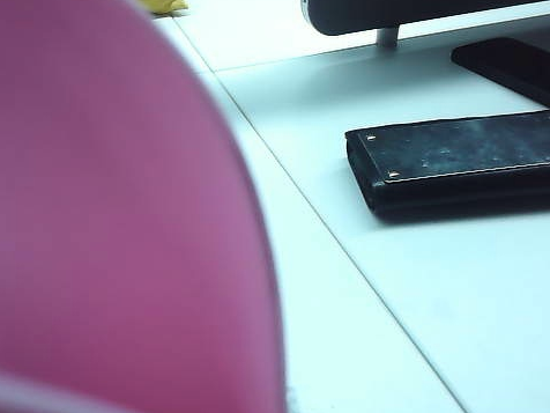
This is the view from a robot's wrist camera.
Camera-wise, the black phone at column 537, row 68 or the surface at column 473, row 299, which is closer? The surface at column 473, row 299.
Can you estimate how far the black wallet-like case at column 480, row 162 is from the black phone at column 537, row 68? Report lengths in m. About 0.215 m.
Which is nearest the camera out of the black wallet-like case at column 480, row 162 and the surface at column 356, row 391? The surface at column 356, row 391.
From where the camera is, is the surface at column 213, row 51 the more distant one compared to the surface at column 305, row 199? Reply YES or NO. YES.
